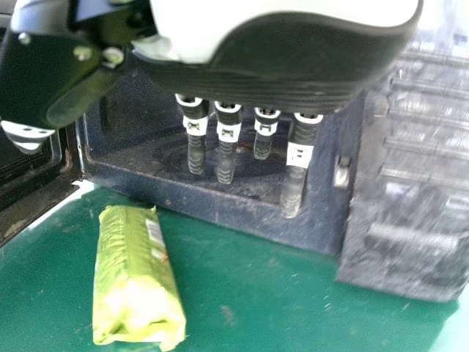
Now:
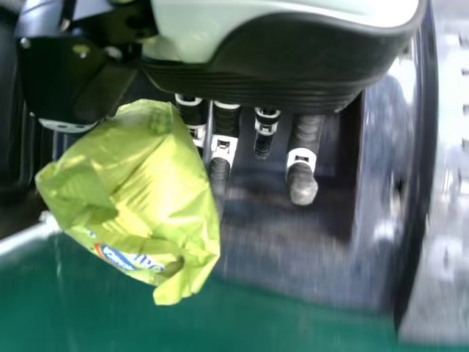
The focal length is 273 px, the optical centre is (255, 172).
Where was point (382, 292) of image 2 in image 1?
[331, 242]
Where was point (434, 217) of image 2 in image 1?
[361, 195]
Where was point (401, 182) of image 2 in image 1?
[344, 163]
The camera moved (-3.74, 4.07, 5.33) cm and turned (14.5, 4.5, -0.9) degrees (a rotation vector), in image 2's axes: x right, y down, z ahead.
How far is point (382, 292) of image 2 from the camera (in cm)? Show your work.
Match in image 1: (331, 242)
Lens distortion: too large to triangulate
Depth ≈ 16.4 cm
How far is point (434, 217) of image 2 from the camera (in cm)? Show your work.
Match in image 1: (361, 195)
Lens distortion: too large to triangulate
Depth ≈ 13.2 cm
